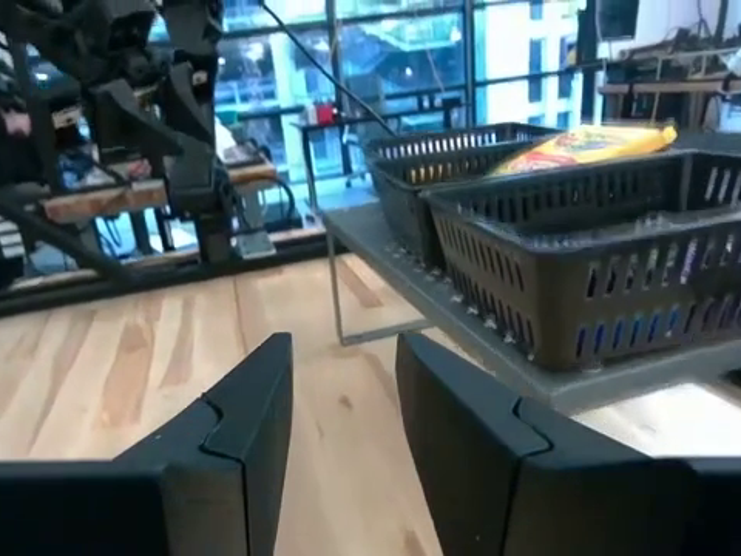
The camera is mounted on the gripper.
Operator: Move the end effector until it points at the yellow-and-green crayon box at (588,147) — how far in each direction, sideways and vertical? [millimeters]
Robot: Right by 158mm / up by 23mm.
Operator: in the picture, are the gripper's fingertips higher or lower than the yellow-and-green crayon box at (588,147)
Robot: Lower.
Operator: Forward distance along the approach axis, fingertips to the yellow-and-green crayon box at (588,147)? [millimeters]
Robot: 212mm.
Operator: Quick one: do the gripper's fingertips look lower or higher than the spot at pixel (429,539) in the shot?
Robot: Higher.
